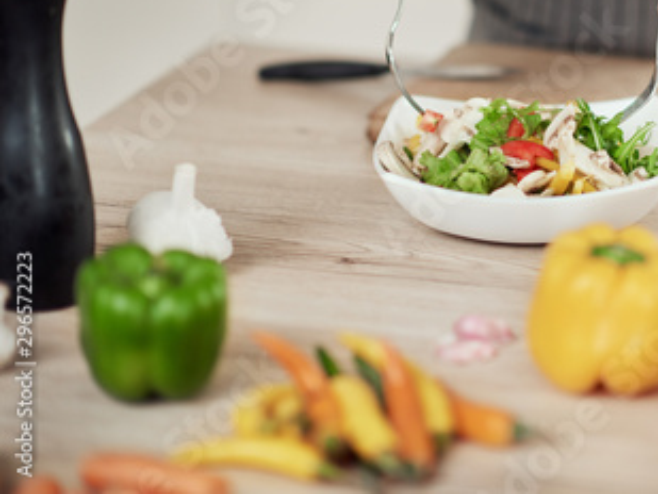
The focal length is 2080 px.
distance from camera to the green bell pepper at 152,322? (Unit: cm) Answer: 117.2 centimeters or so.
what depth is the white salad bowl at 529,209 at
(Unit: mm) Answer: Depth: 1370 millimeters.
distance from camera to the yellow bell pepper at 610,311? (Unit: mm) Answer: It's about 1182 millimeters away.
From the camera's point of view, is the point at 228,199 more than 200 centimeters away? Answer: nope
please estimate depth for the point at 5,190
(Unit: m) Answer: 1.276 meters or so.
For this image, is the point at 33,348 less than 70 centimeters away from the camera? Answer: nope
